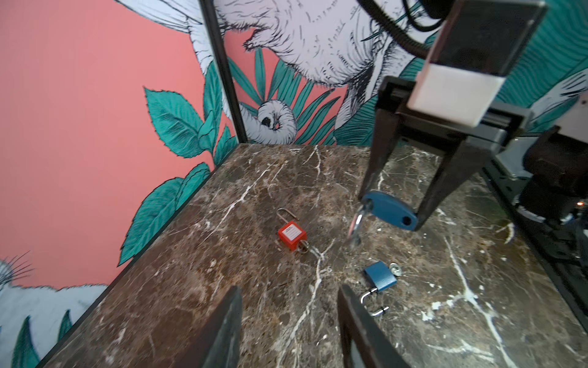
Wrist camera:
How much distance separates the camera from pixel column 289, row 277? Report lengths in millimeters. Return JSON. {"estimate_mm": 360}
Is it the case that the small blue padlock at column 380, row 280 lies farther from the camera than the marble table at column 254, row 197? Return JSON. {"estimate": false}
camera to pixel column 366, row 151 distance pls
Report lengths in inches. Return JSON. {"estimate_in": 24.8}
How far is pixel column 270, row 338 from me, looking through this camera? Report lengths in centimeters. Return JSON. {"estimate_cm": 29.3}
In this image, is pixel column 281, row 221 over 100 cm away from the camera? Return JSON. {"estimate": false}
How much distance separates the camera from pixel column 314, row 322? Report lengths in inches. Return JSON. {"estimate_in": 11.8}
